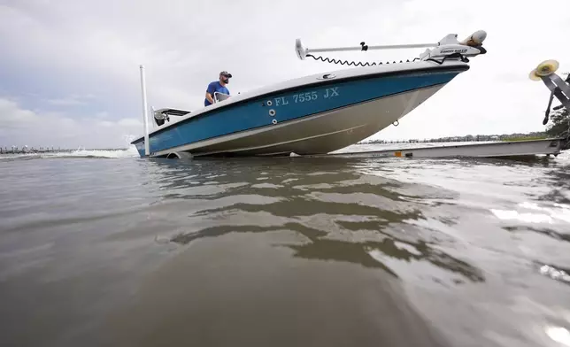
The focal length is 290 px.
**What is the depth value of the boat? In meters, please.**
Depth: 4.57 m.

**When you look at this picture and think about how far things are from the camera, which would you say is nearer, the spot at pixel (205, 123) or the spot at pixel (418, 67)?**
Looks like the spot at pixel (418, 67).

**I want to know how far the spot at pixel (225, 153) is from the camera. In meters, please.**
Maybe 5.86 m.

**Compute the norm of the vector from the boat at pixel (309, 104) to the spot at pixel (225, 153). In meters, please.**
About 2.14 m apart.

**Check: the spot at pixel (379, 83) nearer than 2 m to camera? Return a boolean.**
False

